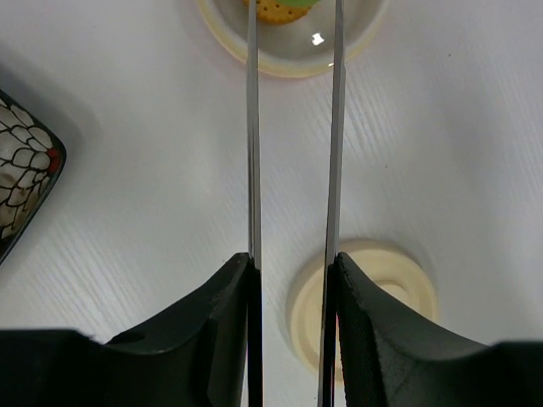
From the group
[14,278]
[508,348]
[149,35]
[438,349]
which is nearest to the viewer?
[508,348]

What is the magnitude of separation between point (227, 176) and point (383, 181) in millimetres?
114

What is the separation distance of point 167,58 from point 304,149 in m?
0.110

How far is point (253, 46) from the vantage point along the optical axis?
22.0 cm

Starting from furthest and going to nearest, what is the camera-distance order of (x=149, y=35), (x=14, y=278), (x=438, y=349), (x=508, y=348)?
(x=14, y=278), (x=149, y=35), (x=438, y=349), (x=508, y=348)

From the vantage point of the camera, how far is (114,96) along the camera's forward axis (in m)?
0.267

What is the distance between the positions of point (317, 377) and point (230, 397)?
0.230 m

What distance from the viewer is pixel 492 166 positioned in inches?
11.64

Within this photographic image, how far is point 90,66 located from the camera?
0.862 ft

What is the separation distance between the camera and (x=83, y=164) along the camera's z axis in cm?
27.4

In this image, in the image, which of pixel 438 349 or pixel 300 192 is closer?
pixel 438 349

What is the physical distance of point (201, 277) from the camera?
0.295 m

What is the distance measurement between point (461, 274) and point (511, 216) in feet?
0.197

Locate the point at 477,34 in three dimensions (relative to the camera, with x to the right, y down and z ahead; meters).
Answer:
(0.147, -0.121, 0.276)

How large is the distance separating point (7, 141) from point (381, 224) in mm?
259

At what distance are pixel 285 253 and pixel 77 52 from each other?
0.638 feet

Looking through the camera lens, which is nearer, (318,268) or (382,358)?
(382,358)

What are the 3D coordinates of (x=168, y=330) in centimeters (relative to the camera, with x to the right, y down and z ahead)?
(-2.0, 2.5, 7.9)

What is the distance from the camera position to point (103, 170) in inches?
10.84

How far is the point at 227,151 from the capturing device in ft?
0.916

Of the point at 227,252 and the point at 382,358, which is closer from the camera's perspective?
the point at 382,358

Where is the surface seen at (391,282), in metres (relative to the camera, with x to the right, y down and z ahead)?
(0.090, 0.059, 0.291)

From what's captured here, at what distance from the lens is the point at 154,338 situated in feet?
0.239
